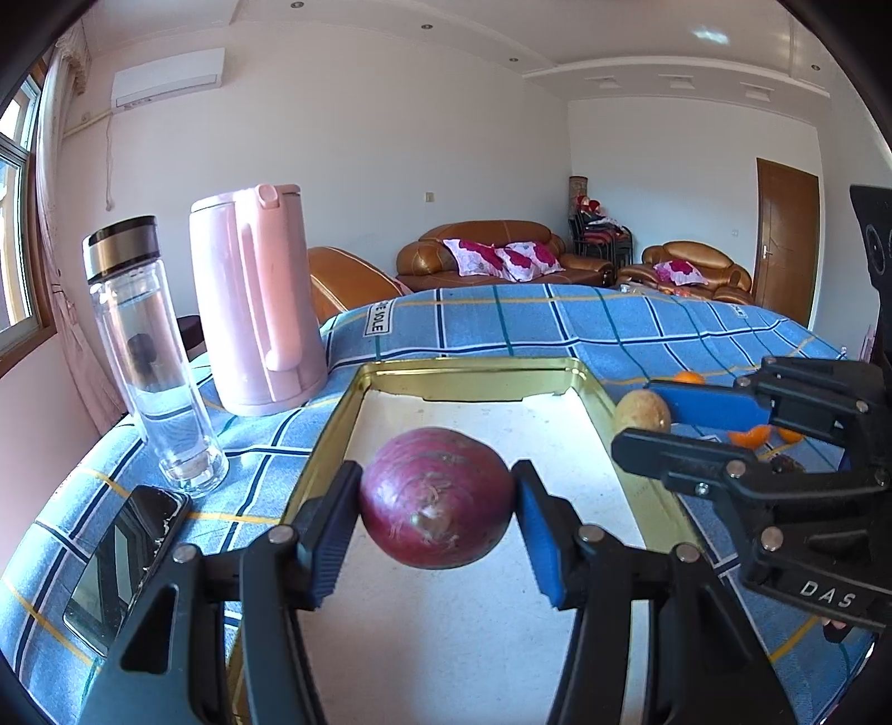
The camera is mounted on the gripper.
distance the blue checked cloth located at (529, 319) and the gold-rimmed tray located at (473, 366) It comes to 167 mm.
From where this photo was taken, how far away is the red onion? 88 mm from the camera.
Would you say the red onion is wider than 20 mm? (yes/no) Yes
Which one is closer up, the pink kettle or the small brownish fruit? Looks like the small brownish fruit.
Find the depth of the blue checked cloth. About 420 mm.
